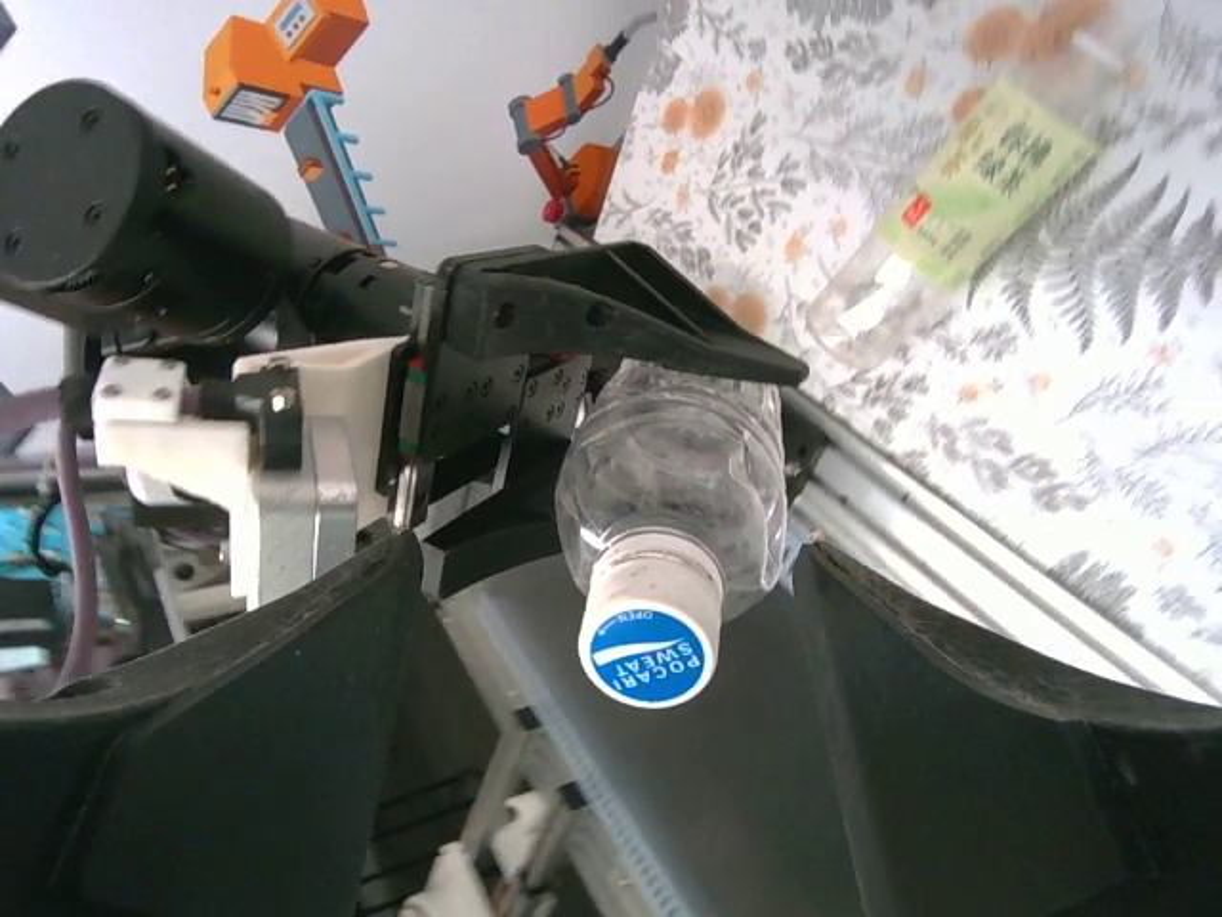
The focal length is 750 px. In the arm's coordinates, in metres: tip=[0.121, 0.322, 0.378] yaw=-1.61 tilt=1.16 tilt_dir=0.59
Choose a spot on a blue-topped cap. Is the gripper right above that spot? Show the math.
Blue-topped cap: at (650, 633)
Going straight down, the gripper lands at: (1205, 484)
Gap right in the picture ~ 0.003 m
Gap up in the picture ~ -0.017 m
Picture right, in the arm's axes = (cos(yaw), sin(yaw)) = (cos(-1.61), sin(-1.61)) = (-0.039, -0.999)
Picture up, in the arm's axes = (-sin(yaw), cos(yaw)) = (0.999, -0.039)
Move = gap right * picture right + gap up * picture up = 0.003 * (-0.039, -0.999) + (-0.017) * (0.999, -0.039) = (-0.017, -0.002) m
New position = tip + move = (0.121, 0.322) + (-0.017, -0.002) = (0.104, 0.320) m
Length of the move = sqrt((-0.017)**2 + (-0.002)**2) = 0.017 m
Lined up (within 0.02 m)? 0.017 < 0.02, so yes
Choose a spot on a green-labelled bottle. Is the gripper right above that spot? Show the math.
Green-labelled bottle: at (974, 182)
Going straight down, the gripper lands at: (1205, 484)
Gap right in the picture ~ -0.087 m
Gap up in the picture ~ 0.158 m
Picture right, in the arm's axes = (cos(yaw), sin(yaw)) = (cos(-1.61), sin(-1.61)) = (-0.039, -0.999)
Picture up, in the arm's axes = (-sin(yaw), cos(yaw)) = (0.999, -0.039)
Move = gap right * picture right + gap up * picture up = -0.087 * (-0.039, -0.999) + 0.158 * (0.999, -0.039) = (0.161, 0.081) m
New position = tip + move = (0.121, 0.322) + (0.161, 0.081) = (0.282, 0.403) m
Length of the move = sqrt(0.161**2 + 0.081**2) = 0.180 m
Lined up (within 0.02 m)? 0.180 >= 0.02, so no
